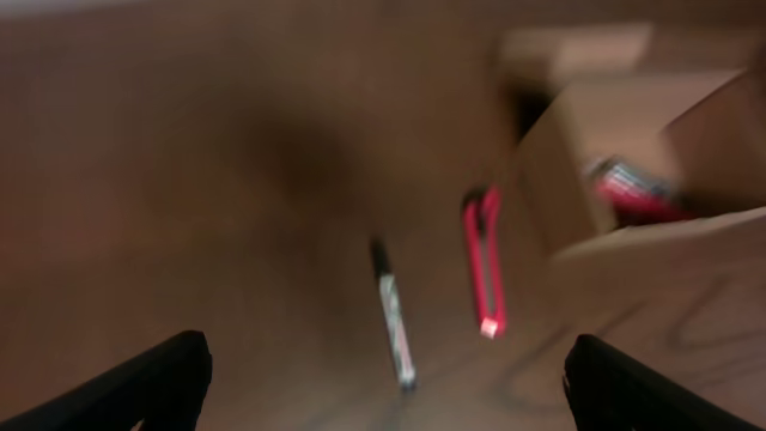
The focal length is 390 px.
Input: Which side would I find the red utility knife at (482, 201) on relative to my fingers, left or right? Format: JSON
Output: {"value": "right"}
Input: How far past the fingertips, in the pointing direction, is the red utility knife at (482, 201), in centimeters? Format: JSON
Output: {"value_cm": 32.5}
